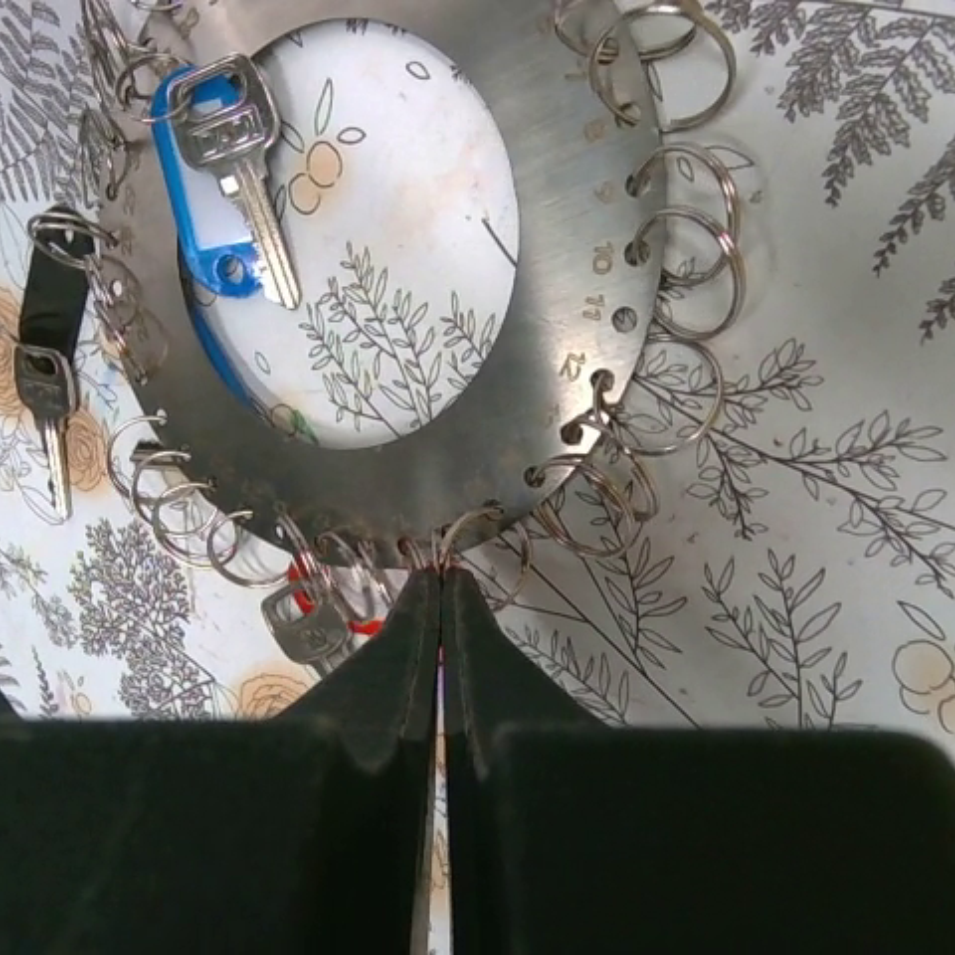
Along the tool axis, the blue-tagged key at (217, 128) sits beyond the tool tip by 89 millimetres.
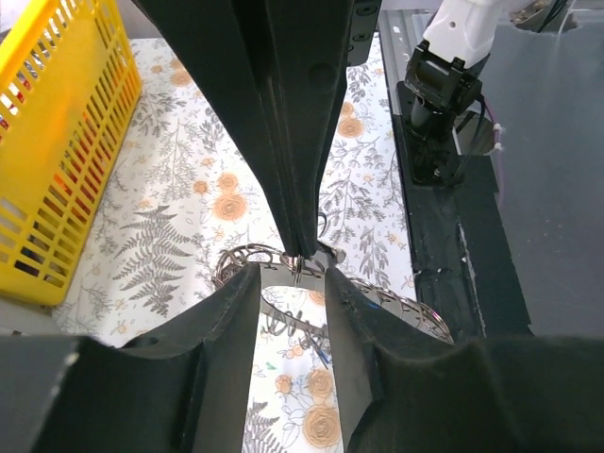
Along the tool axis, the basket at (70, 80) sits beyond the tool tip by 311 millimetres.
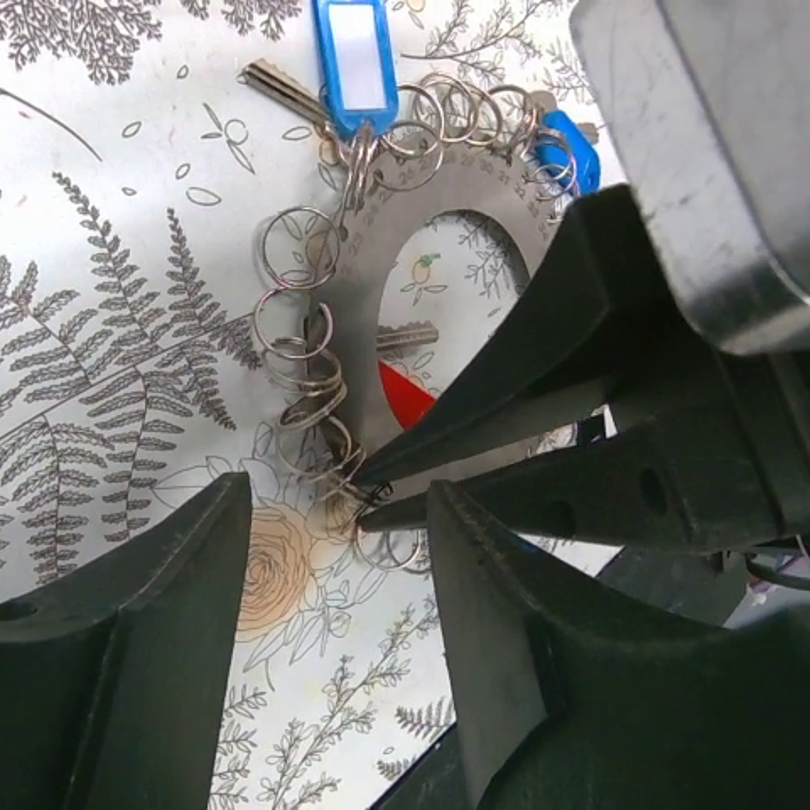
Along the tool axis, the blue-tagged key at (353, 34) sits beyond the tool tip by 133 millimetres.
